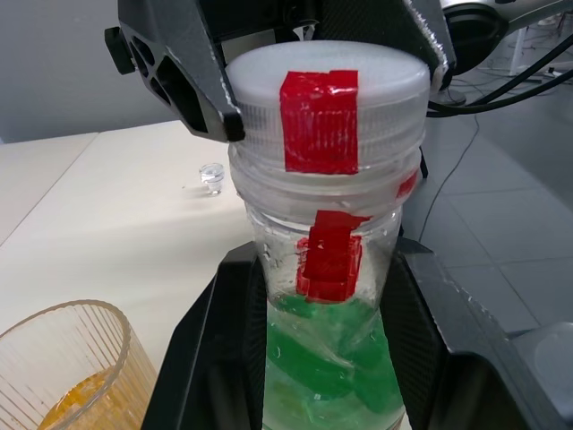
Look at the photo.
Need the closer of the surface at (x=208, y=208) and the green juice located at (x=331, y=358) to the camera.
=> The green juice located at (x=331, y=358)
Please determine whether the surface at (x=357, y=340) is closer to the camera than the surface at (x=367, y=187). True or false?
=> False
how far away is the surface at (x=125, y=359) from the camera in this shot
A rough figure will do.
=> ~144 mm
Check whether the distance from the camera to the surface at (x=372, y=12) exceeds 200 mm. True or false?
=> False
